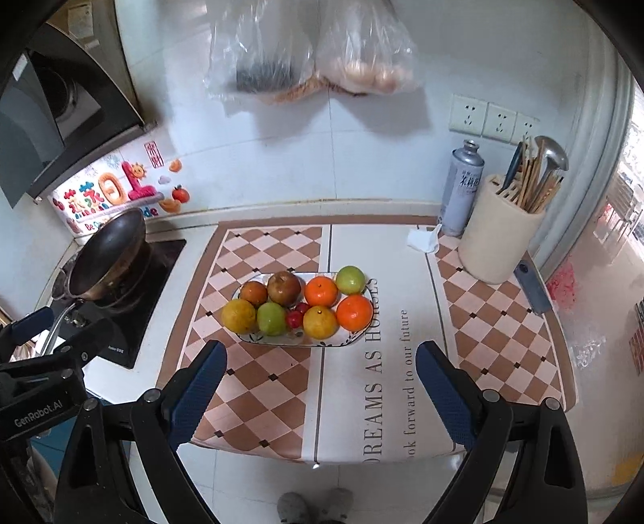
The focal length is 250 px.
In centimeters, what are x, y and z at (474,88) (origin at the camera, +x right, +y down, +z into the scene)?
(32.7, -39.3, 33.6)

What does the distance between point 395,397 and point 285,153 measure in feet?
1.808

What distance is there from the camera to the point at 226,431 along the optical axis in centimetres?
34.2

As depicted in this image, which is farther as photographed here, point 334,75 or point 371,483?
point 371,483

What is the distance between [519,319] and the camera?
0.408 m

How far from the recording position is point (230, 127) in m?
0.469

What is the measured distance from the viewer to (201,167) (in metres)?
0.551

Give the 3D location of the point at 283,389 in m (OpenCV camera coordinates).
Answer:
(-0.062, 0.196, 0.388)

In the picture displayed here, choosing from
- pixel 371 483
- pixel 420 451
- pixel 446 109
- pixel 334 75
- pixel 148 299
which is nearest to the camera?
pixel 420 451

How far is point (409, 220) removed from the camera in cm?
62.3

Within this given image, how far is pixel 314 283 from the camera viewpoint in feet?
1.491

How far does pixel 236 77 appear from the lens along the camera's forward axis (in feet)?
0.925

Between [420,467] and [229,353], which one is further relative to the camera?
[420,467]

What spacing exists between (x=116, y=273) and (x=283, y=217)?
0.462m

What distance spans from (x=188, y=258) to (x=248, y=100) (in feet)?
1.409

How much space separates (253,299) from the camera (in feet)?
1.465

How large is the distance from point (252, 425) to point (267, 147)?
1.867ft
